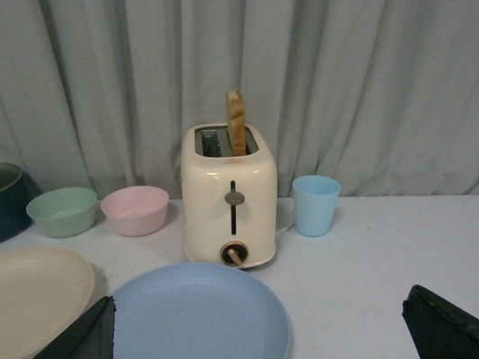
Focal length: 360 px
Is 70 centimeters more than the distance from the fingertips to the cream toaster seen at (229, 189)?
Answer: yes
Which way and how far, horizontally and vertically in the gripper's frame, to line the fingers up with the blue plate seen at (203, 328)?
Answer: left: 2.5 centimeters, down: 25.8 centimeters
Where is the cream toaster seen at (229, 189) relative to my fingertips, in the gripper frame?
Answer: right: 0.6 centimeters, down: 12.3 centimeters, forward: 32.9 centimeters
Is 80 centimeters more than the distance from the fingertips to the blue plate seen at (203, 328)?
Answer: yes
